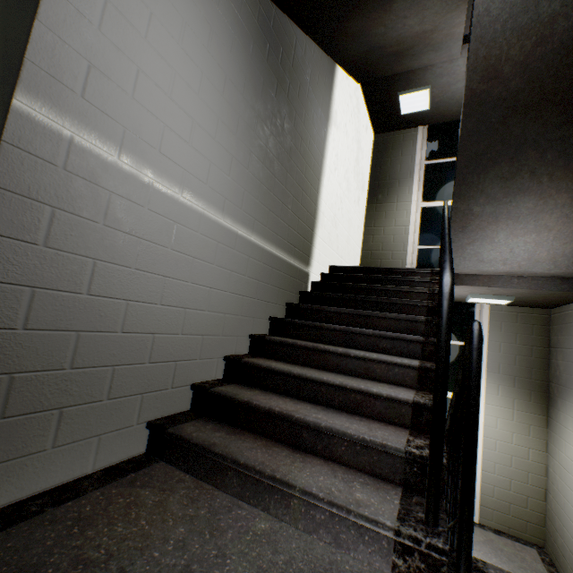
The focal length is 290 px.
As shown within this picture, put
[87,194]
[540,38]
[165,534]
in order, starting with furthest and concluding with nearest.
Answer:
[540,38] → [87,194] → [165,534]

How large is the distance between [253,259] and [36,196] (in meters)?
1.53

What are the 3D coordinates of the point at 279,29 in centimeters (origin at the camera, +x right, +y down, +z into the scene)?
(-6, -233, 261)

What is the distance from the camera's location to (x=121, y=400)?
149 centimetres

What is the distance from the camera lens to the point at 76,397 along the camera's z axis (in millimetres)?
1299

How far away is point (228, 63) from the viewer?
6.69 ft

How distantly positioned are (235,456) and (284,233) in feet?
6.84

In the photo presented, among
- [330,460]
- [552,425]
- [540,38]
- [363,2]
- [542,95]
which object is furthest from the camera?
[552,425]

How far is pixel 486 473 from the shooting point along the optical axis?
442 cm

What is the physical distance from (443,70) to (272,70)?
11.8 feet

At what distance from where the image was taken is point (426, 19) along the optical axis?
302 cm

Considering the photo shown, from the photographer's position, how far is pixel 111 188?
1.38 m

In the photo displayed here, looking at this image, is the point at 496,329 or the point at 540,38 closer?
the point at 540,38

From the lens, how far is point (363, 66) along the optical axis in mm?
4145

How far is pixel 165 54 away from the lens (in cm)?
158

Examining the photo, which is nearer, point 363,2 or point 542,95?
point 542,95

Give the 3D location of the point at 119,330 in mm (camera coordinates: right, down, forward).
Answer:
(-849, 225, 1457)

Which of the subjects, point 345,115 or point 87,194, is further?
point 345,115

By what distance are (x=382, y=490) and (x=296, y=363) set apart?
1115 millimetres

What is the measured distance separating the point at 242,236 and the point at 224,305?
0.58 metres

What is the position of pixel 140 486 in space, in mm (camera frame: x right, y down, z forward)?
(-678, 927, 1327)

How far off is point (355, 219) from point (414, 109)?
230cm

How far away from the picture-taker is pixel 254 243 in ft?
8.13
